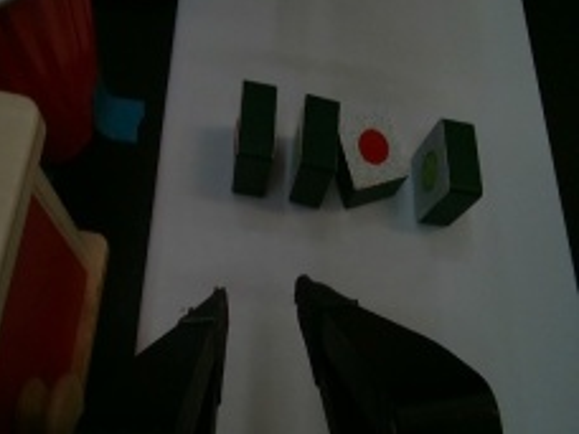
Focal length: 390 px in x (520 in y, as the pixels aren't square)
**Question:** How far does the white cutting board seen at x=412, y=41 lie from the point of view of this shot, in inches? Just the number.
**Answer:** 10.6

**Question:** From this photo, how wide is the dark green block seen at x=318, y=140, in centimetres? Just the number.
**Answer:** 2.0

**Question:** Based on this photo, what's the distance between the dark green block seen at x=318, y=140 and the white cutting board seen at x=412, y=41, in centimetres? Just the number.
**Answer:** 12.1

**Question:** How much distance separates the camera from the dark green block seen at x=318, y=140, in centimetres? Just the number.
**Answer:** 20.3

